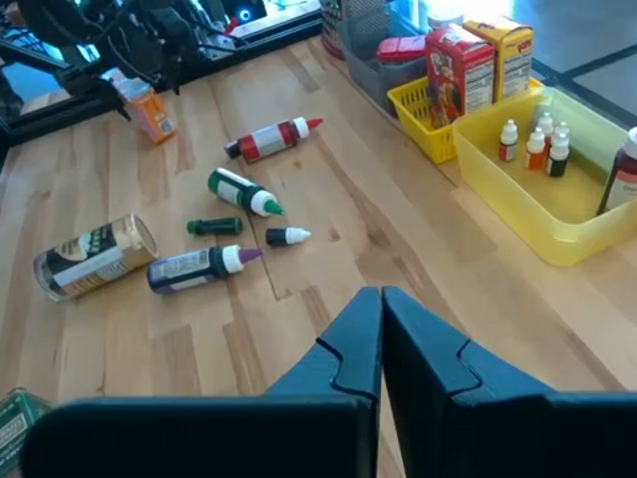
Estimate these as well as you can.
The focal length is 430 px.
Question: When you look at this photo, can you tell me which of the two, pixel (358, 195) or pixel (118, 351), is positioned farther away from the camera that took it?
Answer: Pixel (358, 195) is further.

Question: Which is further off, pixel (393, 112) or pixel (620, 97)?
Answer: My answer is pixel (620, 97).

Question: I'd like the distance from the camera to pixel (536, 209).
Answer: That's 0.36 m.

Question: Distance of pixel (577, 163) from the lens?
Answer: Around 0.45 m.

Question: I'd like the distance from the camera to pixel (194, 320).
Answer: 0.44 m, roughly.

